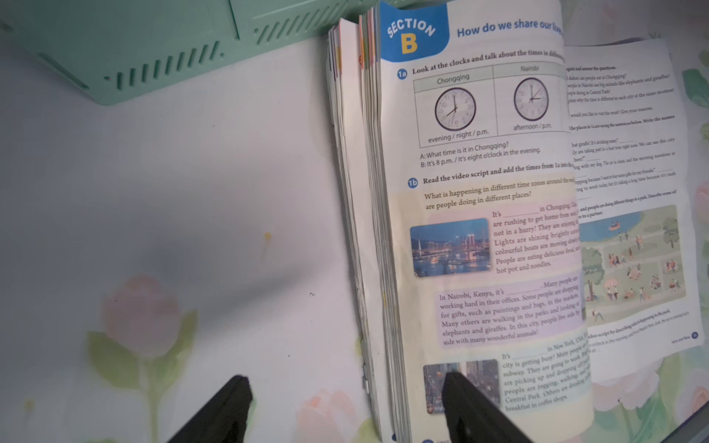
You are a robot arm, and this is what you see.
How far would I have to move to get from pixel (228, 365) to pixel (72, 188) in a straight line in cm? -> 13 cm.
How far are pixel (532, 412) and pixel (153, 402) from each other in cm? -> 23 cm.
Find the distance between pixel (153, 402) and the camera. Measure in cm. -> 15 cm.
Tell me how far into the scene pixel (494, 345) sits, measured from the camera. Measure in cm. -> 15 cm.
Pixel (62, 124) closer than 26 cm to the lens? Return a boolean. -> True
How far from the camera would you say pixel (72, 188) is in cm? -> 14 cm.
